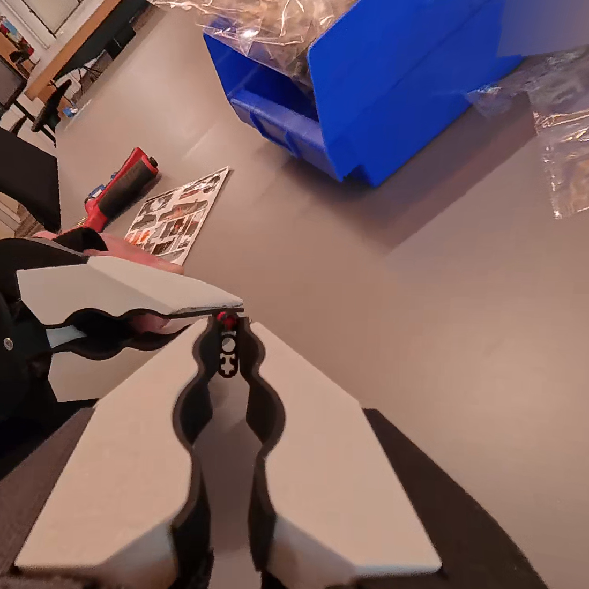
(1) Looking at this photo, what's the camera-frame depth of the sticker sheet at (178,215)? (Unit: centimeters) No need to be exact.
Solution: around 47 centimetres
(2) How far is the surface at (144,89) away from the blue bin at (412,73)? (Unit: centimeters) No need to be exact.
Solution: around 80 centimetres
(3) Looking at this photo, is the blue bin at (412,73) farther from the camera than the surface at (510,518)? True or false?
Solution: true
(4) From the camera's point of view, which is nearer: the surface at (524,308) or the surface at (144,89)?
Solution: the surface at (524,308)
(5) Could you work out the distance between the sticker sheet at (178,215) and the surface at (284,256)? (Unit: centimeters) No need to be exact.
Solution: around 20 centimetres
